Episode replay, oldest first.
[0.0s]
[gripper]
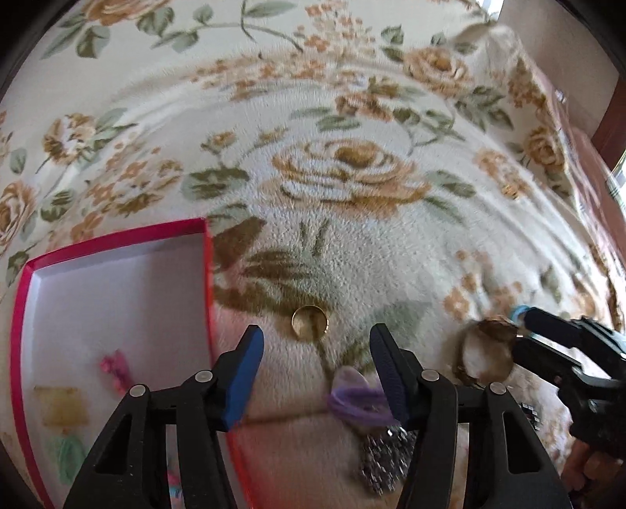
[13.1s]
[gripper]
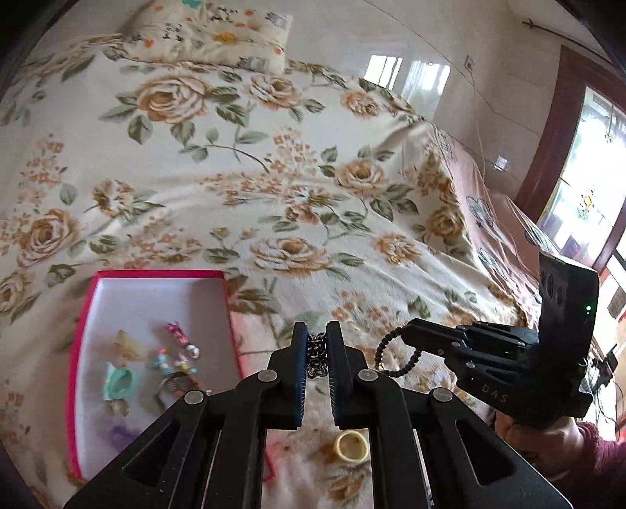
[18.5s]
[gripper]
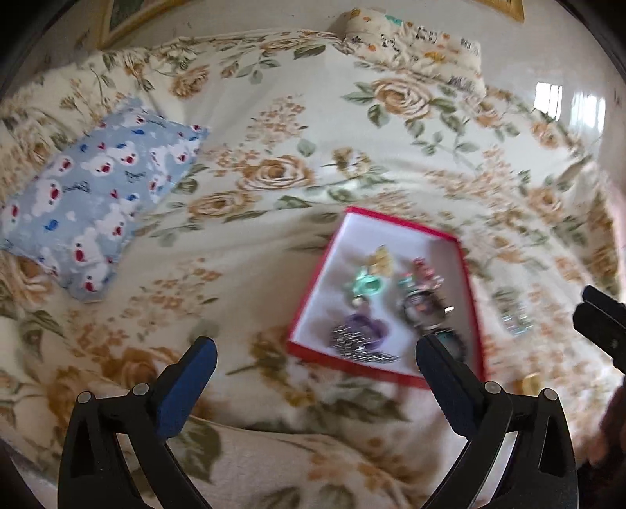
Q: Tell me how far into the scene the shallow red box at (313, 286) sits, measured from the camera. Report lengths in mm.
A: Its depth is about 284mm.
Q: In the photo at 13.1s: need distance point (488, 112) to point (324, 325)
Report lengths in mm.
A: About 1612mm.
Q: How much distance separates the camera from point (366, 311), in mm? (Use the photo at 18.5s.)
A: Its depth is about 279mm.
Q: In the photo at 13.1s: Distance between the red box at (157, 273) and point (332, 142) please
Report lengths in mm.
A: I get 569mm.
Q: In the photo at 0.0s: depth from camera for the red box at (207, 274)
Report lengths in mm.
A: Approximately 126mm.
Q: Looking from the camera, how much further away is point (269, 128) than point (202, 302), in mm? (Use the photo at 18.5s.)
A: By about 230mm.
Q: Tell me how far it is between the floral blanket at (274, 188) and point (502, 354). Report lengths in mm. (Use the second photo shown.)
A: Estimated: 576mm.
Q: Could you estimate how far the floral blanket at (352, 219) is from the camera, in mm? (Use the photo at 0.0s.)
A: Close to 178mm.
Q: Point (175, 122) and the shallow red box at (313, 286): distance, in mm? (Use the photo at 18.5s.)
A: About 662mm apart.
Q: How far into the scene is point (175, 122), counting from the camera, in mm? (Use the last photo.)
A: Approximately 526mm.
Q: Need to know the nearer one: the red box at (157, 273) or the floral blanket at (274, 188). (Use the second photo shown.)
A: Looks like the red box.
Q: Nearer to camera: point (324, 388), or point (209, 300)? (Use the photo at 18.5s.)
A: That's point (324, 388).
